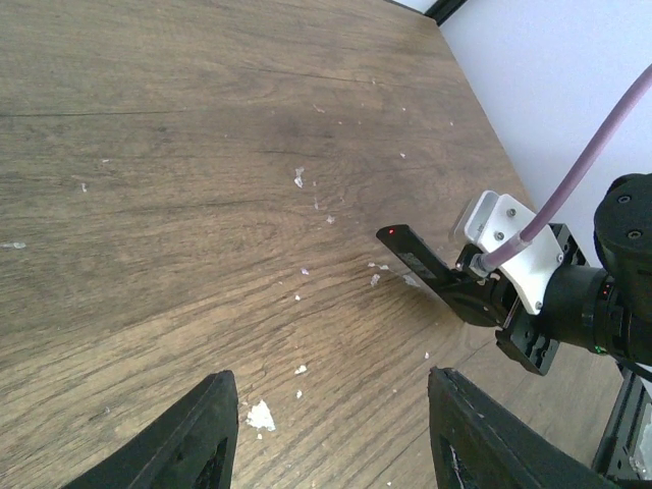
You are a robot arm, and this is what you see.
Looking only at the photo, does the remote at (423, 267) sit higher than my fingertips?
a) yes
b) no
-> a
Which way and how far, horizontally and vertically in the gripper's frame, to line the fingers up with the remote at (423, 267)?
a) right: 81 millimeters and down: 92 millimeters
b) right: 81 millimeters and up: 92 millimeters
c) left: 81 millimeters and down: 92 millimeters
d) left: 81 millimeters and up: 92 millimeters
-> a
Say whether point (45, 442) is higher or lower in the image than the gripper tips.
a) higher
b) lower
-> b
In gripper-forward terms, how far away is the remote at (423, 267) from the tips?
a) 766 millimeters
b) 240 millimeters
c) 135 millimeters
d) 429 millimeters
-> b
